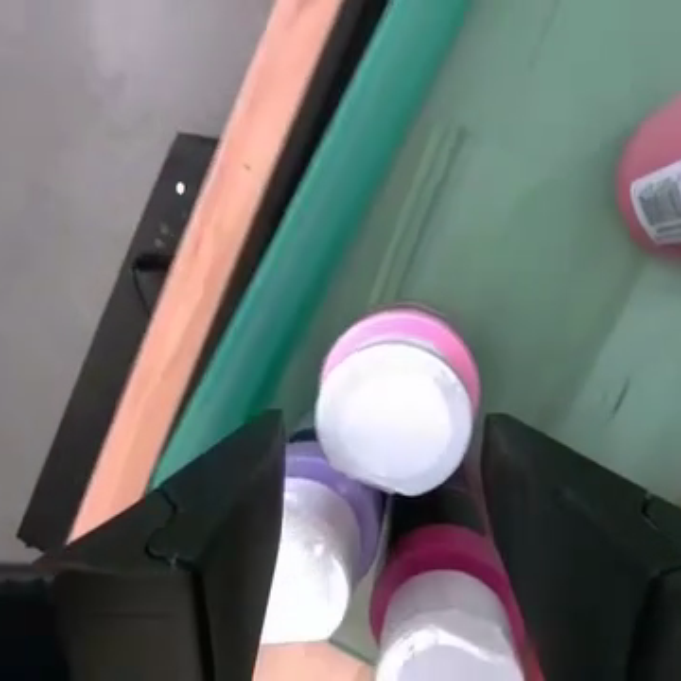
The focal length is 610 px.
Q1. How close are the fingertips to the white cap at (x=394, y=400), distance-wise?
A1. Around 1.6 centimeters

